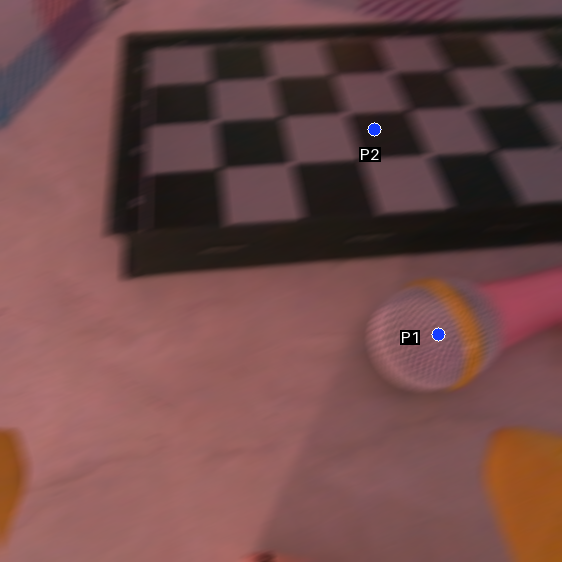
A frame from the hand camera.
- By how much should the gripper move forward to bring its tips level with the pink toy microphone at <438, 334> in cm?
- around 9.6 centimetres
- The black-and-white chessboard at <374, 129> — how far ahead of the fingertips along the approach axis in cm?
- around 21.7 centimetres
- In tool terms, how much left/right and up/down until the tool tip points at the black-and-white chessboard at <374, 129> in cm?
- right by 7.4 centimetres / up by 3.5 centimetres
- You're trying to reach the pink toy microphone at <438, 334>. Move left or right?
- right
